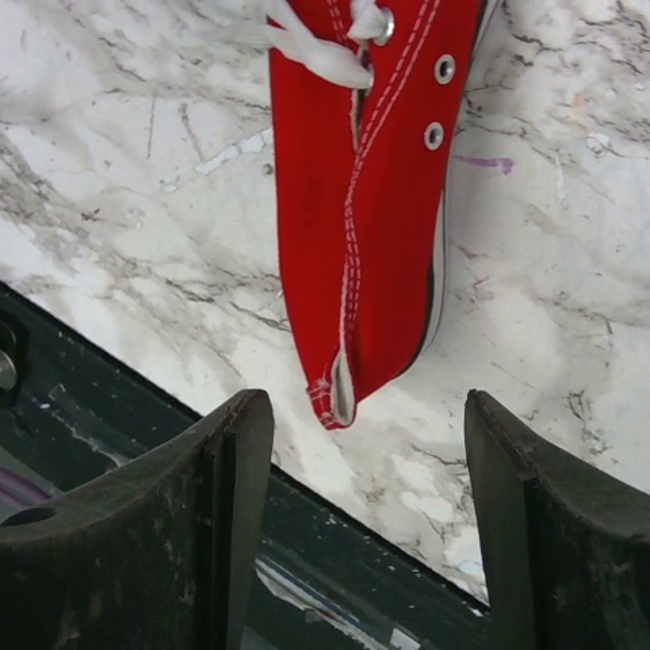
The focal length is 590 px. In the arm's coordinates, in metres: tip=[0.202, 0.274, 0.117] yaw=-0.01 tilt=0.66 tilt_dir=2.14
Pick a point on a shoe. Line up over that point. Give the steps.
Shoe: at (369, 60)
Spot straight below the gripper: (476, 296)
Error right in the image ≈ -0.020 m
Error up in the image ≈ 0.085 m
Image right, in the arm's axes = (cos(yaw), sin(yaw)) = (cos(-0.01), sin(-0.01)) = (1.000, -0.010)
Image up, in the arm's axes = (-sin(yaw), cos(yaw)) = (0.010, 1.000)
Move = error right × image right + error up × image up = -0.020 × (1.000, -0.010) + 0.085 × (0.010, 1.000) = (-0.019, 0.085) m
Target = tip + move = (0.202, 0.274) + (-0.019, 0.085) = (0.183, 0.359) m
Length of the move = √((-0.019)² + 0.085²) = 0.087 m
Lined up to begin with (within 0.02 m)? 0.087 ≥ 0.02, so no
